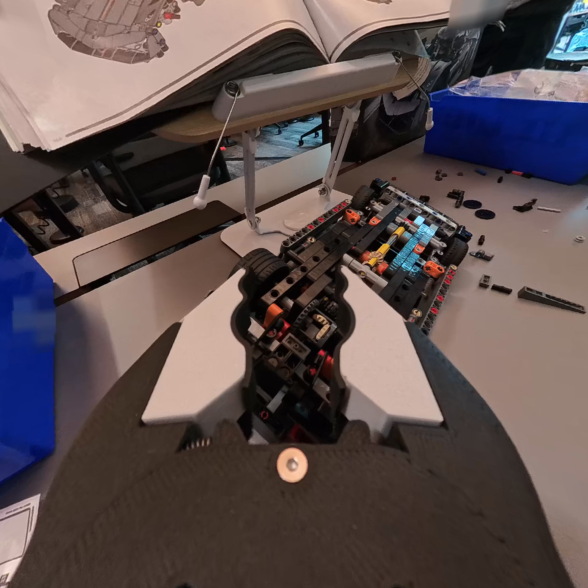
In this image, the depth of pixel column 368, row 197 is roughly 25.0 cm.
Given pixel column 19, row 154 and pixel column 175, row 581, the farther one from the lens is pixel column 19, row 154.
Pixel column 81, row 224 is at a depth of 219.6 cm.
